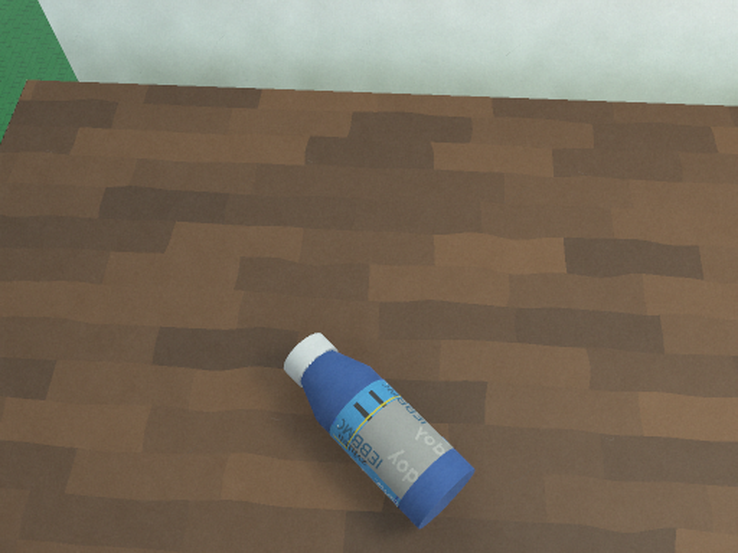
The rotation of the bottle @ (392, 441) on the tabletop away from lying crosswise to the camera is 47 deg.
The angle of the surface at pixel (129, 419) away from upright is 90 deg.
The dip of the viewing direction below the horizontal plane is 60 deg.
